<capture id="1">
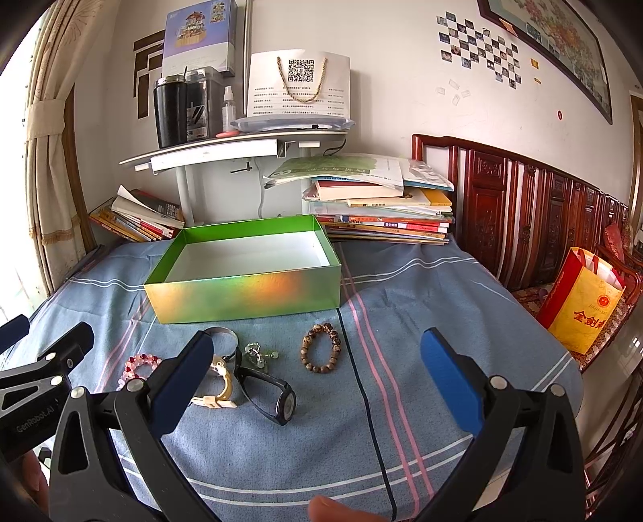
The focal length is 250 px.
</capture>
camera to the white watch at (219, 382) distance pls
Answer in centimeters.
24.0 cm
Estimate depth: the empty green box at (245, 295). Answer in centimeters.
31.2 cm
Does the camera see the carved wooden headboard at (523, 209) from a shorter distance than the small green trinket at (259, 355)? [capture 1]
no
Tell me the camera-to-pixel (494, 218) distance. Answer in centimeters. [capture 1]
75.7 cm
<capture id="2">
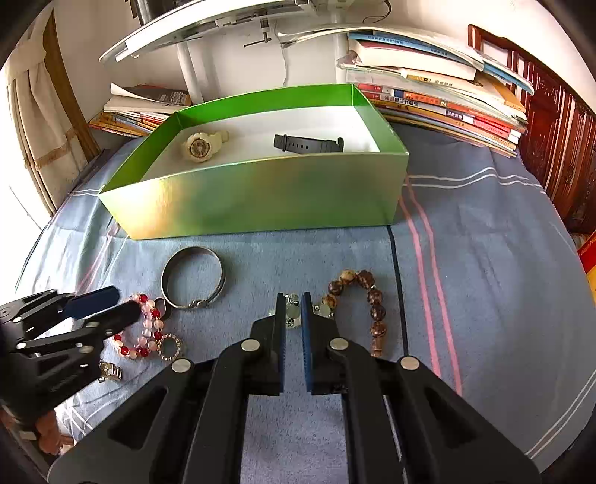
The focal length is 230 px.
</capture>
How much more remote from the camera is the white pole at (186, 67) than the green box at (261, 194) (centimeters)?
20.4 cm
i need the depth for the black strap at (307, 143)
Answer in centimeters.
24.4 cm
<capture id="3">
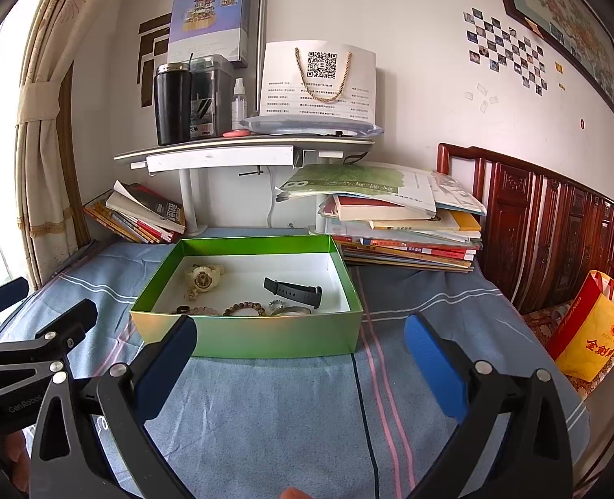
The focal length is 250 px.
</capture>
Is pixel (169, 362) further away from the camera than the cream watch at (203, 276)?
no
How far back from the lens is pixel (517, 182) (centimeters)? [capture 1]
71.1 cm
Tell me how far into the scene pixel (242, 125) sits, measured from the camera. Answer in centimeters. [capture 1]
40.6 cm
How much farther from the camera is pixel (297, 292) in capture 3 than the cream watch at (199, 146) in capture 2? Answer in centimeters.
8.6 cm
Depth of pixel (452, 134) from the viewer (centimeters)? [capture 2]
26.9 cm
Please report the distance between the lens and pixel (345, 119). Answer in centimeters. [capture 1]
42.0 cm
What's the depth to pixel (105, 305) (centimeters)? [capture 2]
14.3 cm
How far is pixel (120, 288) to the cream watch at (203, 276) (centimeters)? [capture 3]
19.2 cm
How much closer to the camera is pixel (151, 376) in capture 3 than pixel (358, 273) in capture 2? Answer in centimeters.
10.0 cm
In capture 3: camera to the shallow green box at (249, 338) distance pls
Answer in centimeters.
26.4 cm
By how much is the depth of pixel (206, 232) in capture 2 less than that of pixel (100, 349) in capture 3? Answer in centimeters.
4.7 cm
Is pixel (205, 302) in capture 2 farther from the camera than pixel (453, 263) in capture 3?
no
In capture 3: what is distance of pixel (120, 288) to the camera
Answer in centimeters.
38.5 cm
